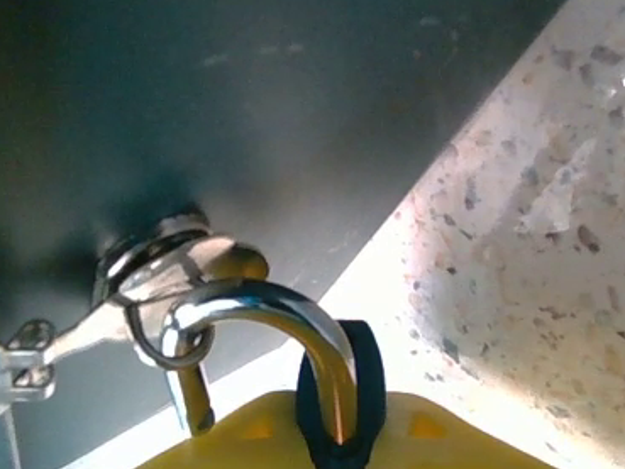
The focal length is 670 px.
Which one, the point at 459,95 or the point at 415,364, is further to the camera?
the point at 415,364

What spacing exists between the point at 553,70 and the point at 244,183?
0.04 metres

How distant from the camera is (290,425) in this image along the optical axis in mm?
83

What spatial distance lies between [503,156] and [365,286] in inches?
1.72

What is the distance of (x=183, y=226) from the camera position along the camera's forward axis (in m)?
0.07

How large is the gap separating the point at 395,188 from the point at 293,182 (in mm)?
26

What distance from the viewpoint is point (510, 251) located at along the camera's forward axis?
0.09 m

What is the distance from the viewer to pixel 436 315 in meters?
0.11

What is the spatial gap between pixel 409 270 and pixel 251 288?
4.4cm

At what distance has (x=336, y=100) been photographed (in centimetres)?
6.3

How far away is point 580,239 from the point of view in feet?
0.26

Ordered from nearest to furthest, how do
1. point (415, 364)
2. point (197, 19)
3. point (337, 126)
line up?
point (197, 19), point (337, 126), point (415, 364)

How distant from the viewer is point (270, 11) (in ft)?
0.15

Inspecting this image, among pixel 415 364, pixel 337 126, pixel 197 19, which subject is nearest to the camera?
pixel 197 19

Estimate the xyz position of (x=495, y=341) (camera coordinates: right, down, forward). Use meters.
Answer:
(0.027, 0.016, 0.097)

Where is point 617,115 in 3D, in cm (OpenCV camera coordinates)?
(3.3, -1.3, 6.9)

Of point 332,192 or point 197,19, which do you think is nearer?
point 197,19

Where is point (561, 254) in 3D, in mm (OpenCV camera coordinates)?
(31, 2, 82)

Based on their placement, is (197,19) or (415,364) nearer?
(197,19)

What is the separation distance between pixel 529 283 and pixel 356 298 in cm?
4.1

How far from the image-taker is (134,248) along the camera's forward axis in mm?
66

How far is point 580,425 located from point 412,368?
0.109ft

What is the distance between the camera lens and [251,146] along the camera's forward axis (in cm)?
6.2
